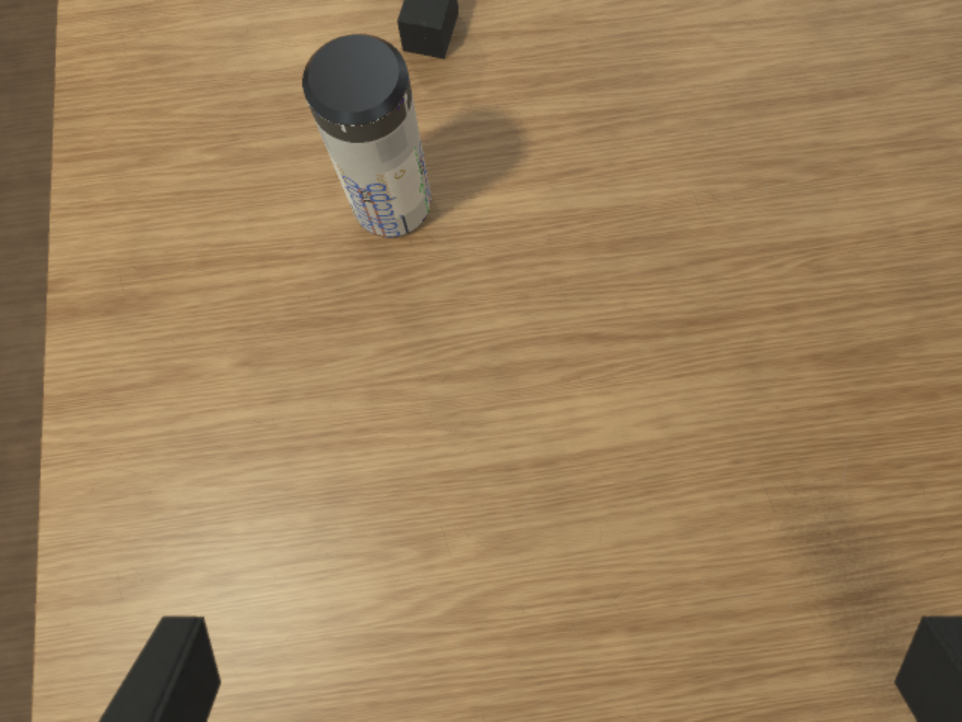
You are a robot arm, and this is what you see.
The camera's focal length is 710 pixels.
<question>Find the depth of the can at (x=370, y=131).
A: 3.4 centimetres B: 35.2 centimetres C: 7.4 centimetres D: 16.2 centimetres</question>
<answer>B: 35.2 centimetres</answer>
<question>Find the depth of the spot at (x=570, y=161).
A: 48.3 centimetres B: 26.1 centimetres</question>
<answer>A: 48.3 centimetres</answer>
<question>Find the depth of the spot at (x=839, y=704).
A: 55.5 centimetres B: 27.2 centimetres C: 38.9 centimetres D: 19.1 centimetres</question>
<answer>C: 38.9 centimetres</answer>
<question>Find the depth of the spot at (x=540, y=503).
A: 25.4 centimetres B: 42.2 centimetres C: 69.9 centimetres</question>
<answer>B: 42.2 centimetres</answer>
